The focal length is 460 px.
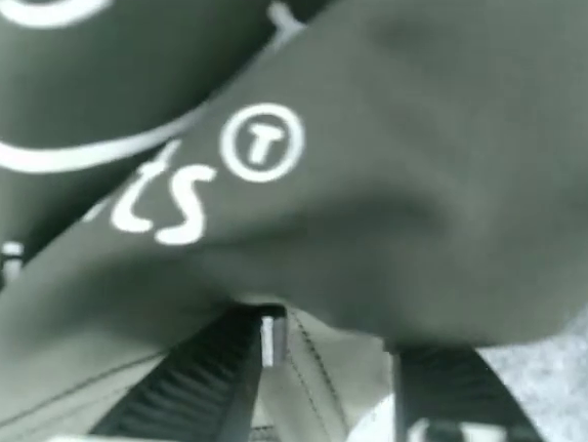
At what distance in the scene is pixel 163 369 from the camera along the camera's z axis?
0.317ft

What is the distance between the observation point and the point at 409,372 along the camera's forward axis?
0.10 metres

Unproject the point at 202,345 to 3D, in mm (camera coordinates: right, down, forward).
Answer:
(-21, 28, 105)

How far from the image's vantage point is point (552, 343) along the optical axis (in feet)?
0.44

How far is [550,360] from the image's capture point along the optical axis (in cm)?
13.8

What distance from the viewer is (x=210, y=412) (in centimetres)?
8.6

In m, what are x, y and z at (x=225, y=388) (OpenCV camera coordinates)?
(-0.014, 0.033, 0.093)

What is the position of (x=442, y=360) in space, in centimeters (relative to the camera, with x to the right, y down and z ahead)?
(3.2, 3.0, 9.9)

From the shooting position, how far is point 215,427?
3.28 inches

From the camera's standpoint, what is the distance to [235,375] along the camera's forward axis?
0.315ft

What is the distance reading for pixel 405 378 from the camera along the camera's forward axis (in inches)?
3.67

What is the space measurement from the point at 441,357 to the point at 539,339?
0.05 m

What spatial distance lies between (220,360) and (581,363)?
0.11 meters

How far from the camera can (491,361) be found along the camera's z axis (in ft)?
0.44

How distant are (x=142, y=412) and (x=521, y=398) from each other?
118 millimetres
